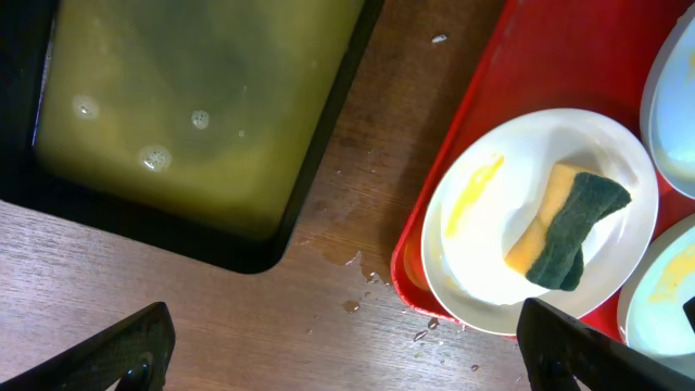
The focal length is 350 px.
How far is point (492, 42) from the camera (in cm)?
24.2
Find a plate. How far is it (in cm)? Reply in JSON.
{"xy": [572, 136], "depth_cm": 26.5}
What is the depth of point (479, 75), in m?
0.247
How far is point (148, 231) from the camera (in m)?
0.236
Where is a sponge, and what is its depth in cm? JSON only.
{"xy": [582, 197], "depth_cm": 25.1}
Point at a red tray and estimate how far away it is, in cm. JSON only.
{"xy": [572, 49], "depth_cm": 24.8}
